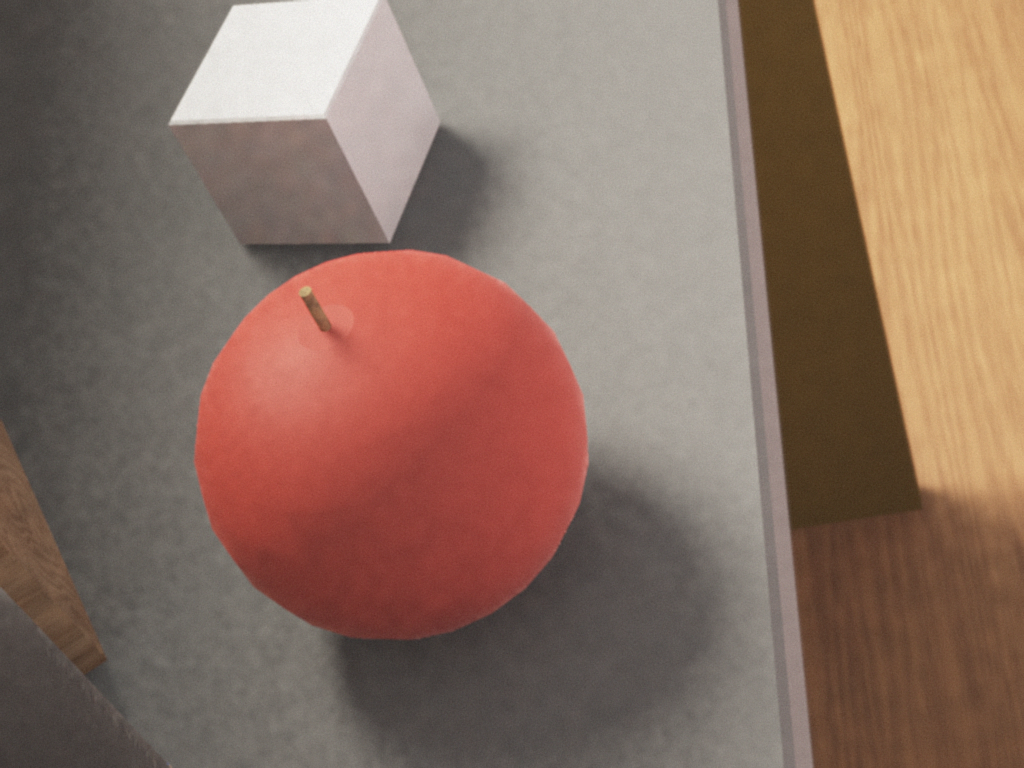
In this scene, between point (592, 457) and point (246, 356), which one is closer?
point (246, 356)

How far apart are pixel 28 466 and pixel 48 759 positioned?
0.32 metres

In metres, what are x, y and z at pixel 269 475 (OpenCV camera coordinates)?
(-0.045, 0.017, 0.319)

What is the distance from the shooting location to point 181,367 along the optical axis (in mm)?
443

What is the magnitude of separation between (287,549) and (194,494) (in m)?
0.10

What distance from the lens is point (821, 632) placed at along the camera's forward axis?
112.9 cm

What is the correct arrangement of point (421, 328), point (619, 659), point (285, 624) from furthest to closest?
point (285, 624), point (619, 659), point (421, 328)

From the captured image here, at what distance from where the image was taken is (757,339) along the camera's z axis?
394 mm

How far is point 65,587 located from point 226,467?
0.09m

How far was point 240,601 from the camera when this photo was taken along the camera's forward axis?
0.39m

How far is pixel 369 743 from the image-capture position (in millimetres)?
352

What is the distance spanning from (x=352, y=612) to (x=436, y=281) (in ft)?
0.21

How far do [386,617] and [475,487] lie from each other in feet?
0.11

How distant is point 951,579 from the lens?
3.690 ft

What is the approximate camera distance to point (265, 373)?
32.5 cm

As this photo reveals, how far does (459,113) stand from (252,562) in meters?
0.18

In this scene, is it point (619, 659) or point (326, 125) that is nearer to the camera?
point (619, 659)

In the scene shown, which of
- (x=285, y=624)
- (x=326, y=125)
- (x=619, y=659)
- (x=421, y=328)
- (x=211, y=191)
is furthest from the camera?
(x=211, y=191)

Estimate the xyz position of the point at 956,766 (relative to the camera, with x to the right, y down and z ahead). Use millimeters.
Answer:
(269, 232, 1042)

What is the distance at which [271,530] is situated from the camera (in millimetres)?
322

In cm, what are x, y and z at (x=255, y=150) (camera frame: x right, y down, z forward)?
(-6.5, -5.9, 43.3)

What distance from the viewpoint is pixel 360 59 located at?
43.1 cm
